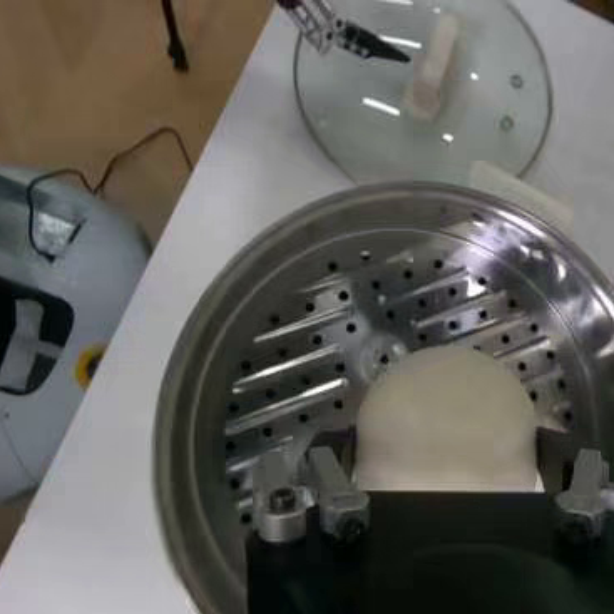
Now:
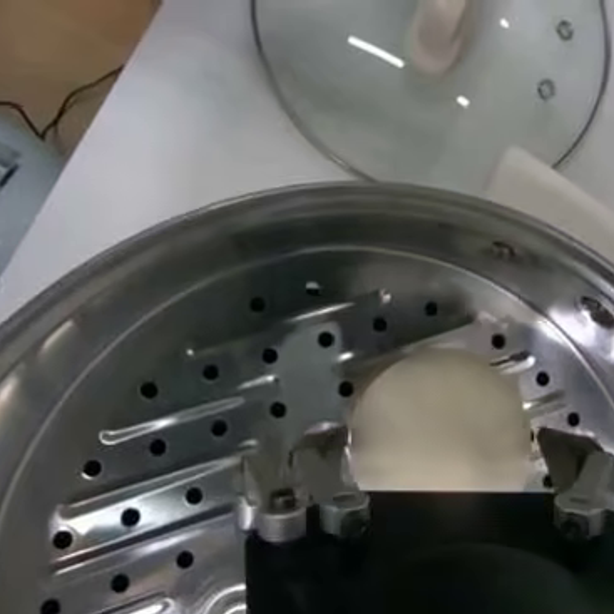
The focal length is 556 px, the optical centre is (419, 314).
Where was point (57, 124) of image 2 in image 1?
[104, 184]
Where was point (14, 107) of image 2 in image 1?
[75, 173]
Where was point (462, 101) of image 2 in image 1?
[447, 137]
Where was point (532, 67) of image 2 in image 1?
[495, 108]
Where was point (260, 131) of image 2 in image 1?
[307, 169]
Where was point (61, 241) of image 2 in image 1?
[177, 254]
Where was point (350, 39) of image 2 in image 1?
[365, 100]
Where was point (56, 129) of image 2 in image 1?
[103, 188]
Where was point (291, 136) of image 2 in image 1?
[329, 171]
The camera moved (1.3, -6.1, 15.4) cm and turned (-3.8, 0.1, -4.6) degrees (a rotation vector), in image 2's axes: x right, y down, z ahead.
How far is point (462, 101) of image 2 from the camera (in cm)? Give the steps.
In image 1: (447, 137)
Lens distortion: small
With the camera's turn undone = (447, 137) rotated by (3.8, -0.1, 4.6) degrees = (463, 98)
Parallax in y = 98 − 101 = -3 px, too small to triangulate
Depth ≈ 42.6 cm
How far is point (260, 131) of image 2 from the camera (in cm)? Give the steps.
In image 1: (307, 169)
Lens distortion: small
With the camera's turn undone = (307, 169) rotated by (3.8, -0.1, 4.6) degrees = (317, 120)
Parallax in x = 317 − 260 = 57 px
Pixels from centre = 317 − 419 = -102 px
Depth = (focal length × move right − pixels from centre × move ahead) / parallax = (556 × 1.3 − (-102) × 15.4) / 57 = (722.8 − (-1570.8)) / 57 = 2293.6 / 57 = 40.2 cm
